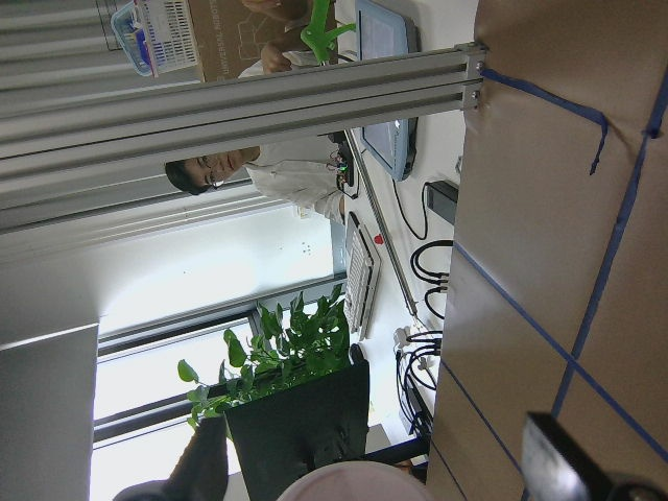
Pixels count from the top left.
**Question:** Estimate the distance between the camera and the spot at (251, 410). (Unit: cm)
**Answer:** 98.0

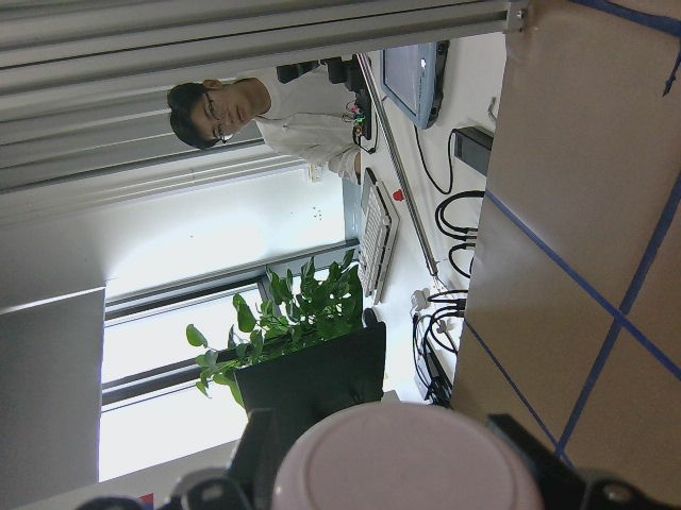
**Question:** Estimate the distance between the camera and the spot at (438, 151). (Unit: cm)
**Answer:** 89.5

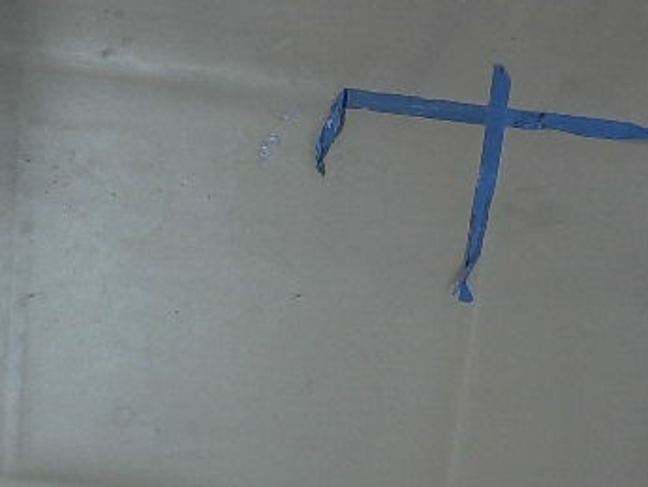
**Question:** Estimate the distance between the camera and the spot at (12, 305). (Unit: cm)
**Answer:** 49.9

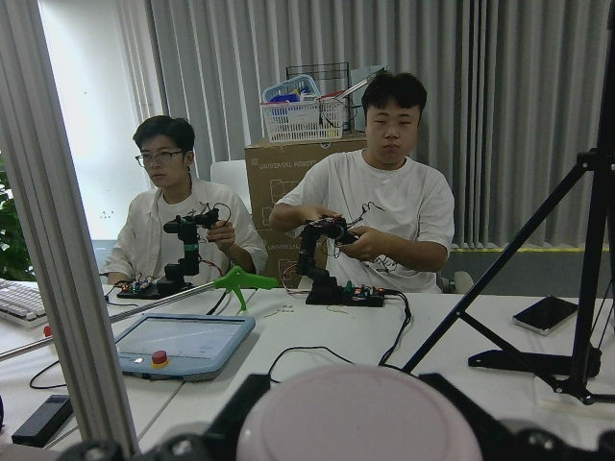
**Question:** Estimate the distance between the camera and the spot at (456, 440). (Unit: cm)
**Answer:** 11.3

